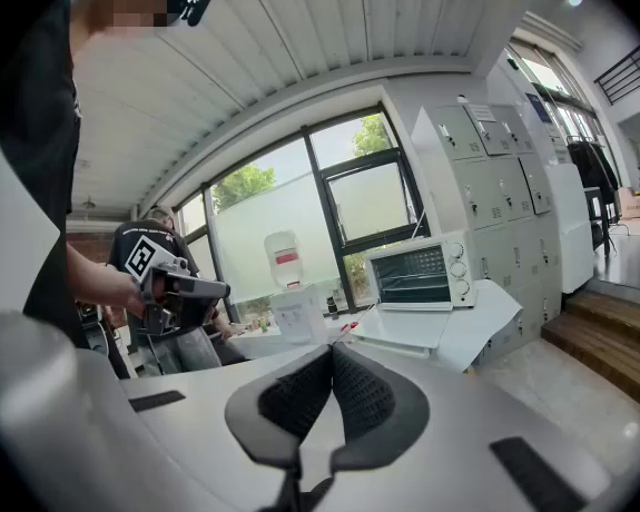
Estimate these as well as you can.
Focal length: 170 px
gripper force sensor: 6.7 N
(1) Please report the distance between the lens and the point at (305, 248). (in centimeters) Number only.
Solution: 192
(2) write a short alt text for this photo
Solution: fisheye view past a black gripper into a bright room with people, windows and lockers.
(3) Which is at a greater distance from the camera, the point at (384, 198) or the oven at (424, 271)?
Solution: point at (384, 198)
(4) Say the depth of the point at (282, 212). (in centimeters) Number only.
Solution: 200
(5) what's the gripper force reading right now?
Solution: 6.7 N
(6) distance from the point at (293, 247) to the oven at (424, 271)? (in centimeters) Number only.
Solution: 105
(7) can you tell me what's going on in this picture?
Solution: a black gripper is held over a light surface in a bright room with big windows, a white toaster oven, grey lockers and a couple of people in dark shirts off to the left.
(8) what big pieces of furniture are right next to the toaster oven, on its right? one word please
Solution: lockers
